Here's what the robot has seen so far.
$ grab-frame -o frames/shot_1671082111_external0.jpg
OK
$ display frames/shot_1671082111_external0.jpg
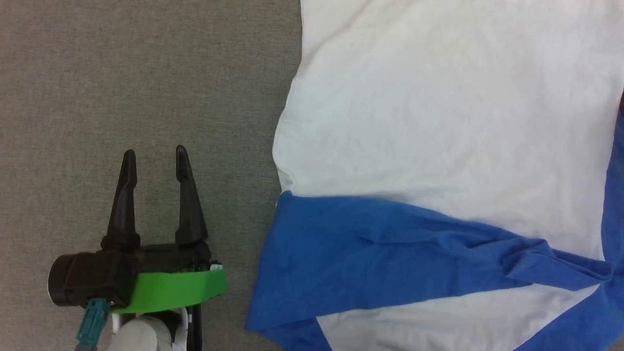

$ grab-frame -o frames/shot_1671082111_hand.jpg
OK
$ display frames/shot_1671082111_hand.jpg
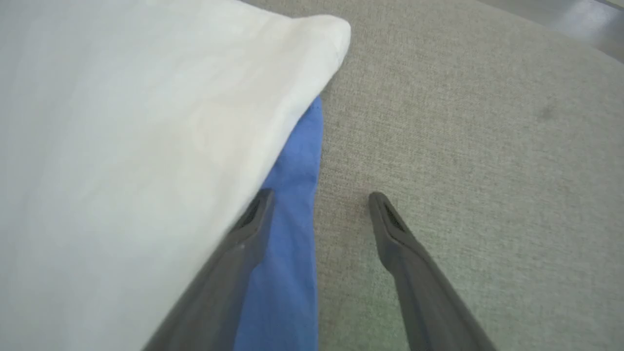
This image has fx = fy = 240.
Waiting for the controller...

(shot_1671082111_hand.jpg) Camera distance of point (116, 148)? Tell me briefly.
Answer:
Looking through the camera, point (116, 148) is about 10.4 centimetres away.
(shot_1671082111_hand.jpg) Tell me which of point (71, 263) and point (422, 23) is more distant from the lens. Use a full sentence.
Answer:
In terms of distance to the camera, between point (71, 263) and point (422, 23) the larger belongs to point (422, 23).
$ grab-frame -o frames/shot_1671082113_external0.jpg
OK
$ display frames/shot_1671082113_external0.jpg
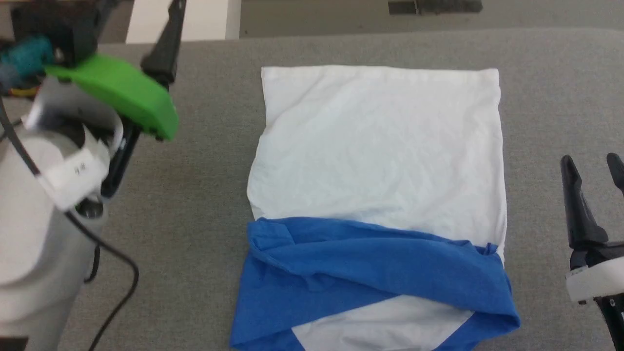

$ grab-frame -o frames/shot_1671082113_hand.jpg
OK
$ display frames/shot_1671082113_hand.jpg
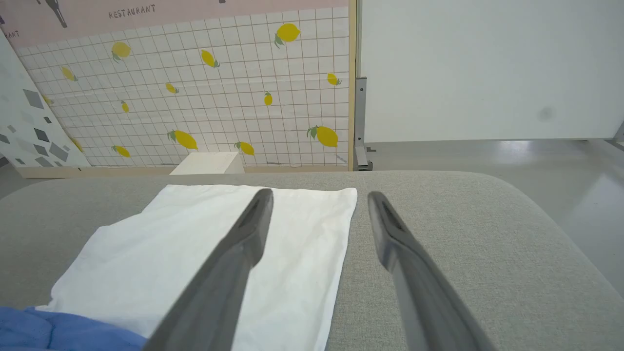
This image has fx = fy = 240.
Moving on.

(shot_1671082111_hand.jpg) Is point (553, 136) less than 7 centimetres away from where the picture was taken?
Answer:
No
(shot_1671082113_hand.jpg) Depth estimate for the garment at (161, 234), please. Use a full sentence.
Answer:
The garment at (161, 234) lies at roughly 32.0 centimetres from the camera.
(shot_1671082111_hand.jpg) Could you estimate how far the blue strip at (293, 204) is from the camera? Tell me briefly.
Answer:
The blue strip at (293, 204) sits 10.4 centimetres from the camera.
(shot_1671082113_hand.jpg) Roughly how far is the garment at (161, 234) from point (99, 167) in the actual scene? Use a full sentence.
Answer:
The vector from the garment at (161, 234) to point (99, 167) has a length of 121.3 centimetres.
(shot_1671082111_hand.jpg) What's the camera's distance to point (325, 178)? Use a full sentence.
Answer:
Relative to the camera, point (325, 178) sits at a depth of 10.7 centimetres.
